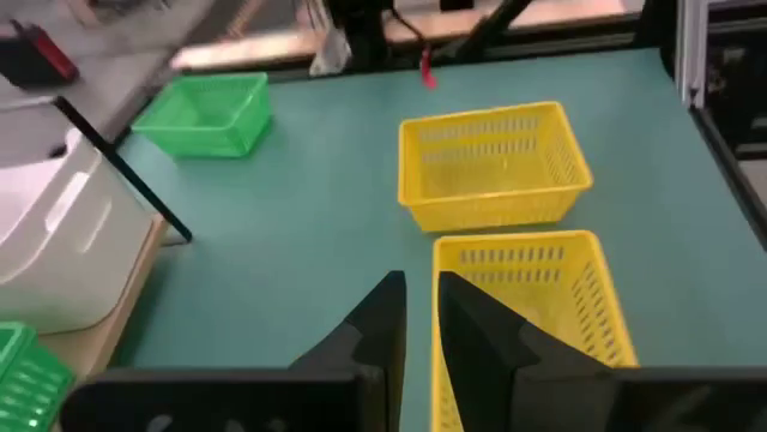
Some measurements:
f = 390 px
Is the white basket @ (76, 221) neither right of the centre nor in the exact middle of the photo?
Yes

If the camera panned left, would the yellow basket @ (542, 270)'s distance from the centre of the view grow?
Yes

